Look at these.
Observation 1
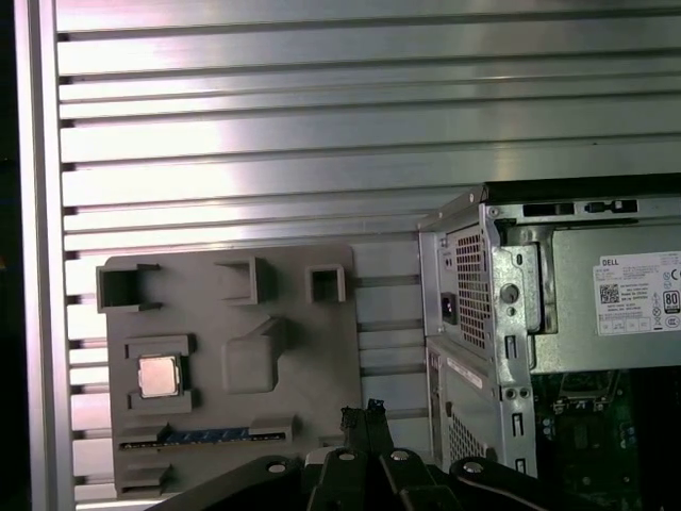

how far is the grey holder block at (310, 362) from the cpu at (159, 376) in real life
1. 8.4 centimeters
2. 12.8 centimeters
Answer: 2
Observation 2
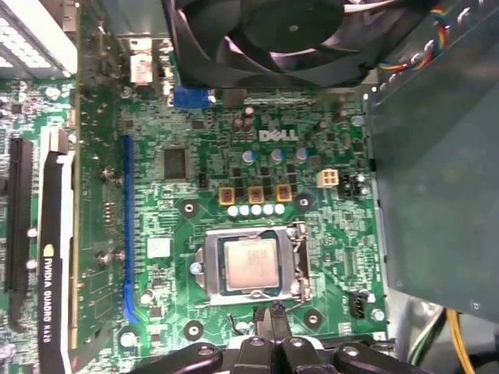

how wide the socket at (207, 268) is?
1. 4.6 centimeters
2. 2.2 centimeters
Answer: 1
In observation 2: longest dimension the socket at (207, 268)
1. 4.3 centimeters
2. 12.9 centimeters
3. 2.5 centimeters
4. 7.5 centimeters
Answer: 4
